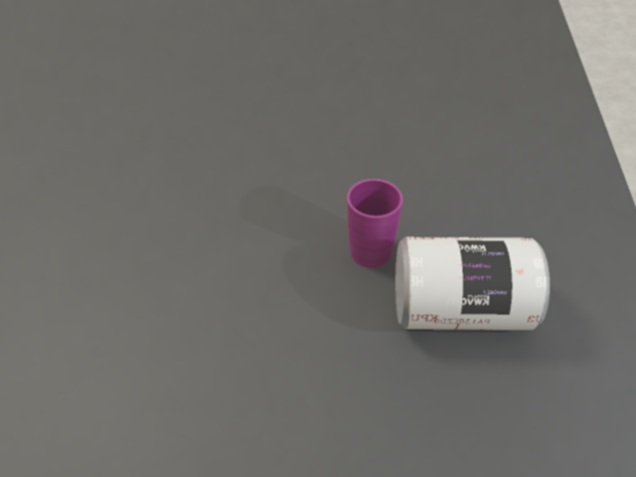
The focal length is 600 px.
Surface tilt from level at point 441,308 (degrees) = 69 degrees
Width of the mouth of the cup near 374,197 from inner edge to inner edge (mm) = 43 mm
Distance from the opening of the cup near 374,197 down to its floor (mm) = 67 mm
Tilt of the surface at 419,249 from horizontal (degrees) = 6 degrees
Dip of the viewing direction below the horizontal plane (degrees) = 48 degrees
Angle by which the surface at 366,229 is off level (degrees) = 88 degrees
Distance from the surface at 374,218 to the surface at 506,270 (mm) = 112 mm
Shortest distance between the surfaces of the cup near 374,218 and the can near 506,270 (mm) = 14 mm
